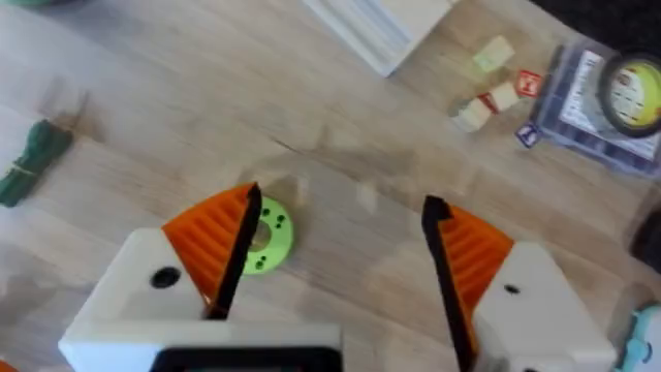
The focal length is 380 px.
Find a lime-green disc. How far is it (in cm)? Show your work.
Location: (272, 246)
Endpoints: (263, 273), (281, 206)
Size in pixels = sqrt((281 - 263)^2 + (273 - 206)^2) = 69 px
True size ≈ 7.9 cm
Distance = focal length * true size / size in pixels = 380 * 7.9 / 69 = 43.5 cm
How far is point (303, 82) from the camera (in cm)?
45.0
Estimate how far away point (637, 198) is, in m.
0.530
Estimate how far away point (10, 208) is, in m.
0.403
